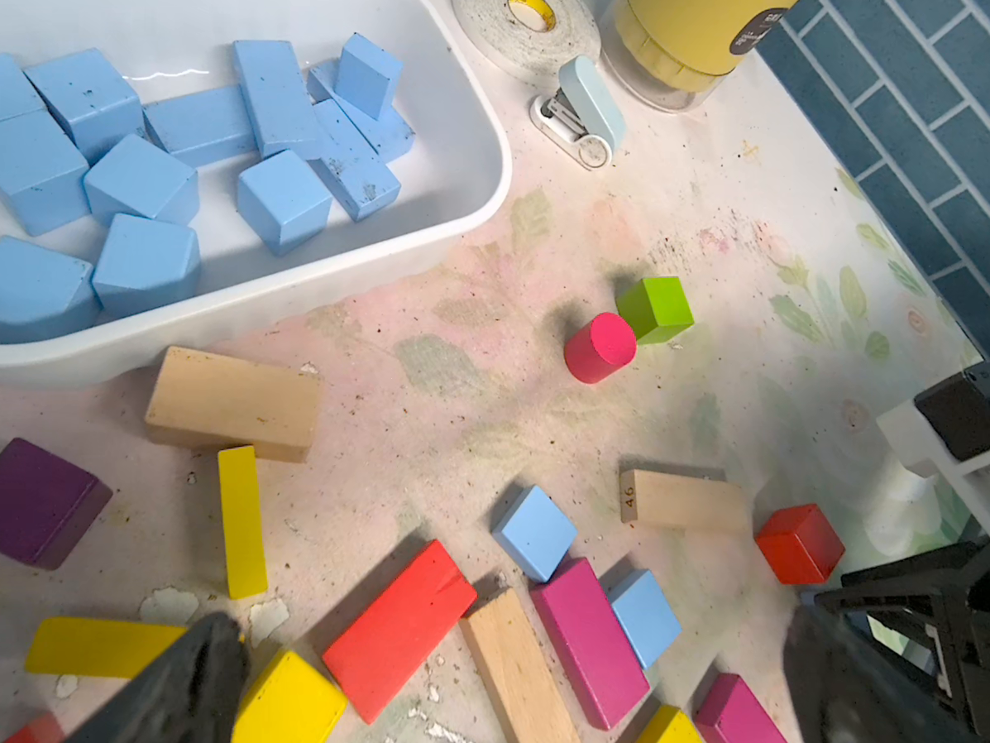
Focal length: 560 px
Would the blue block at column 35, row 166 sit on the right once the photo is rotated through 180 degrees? Yes
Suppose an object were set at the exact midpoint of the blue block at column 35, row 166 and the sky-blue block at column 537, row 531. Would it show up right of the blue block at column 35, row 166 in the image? Yes
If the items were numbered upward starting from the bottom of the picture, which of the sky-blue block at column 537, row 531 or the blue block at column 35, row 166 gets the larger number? The blue block
